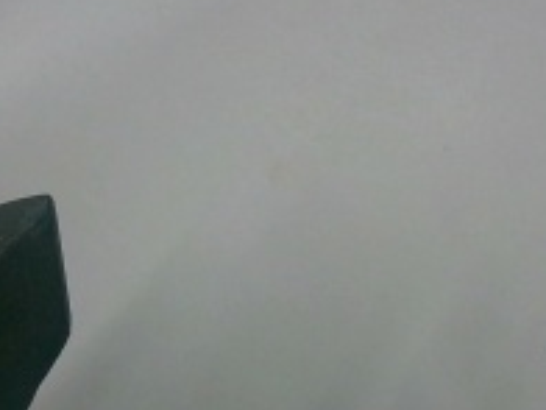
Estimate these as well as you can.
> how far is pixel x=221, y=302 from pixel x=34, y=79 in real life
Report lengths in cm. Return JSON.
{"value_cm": 12.7}
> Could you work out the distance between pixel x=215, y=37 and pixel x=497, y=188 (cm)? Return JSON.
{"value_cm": 12.0}
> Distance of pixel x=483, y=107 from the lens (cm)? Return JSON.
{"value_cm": 19.5}
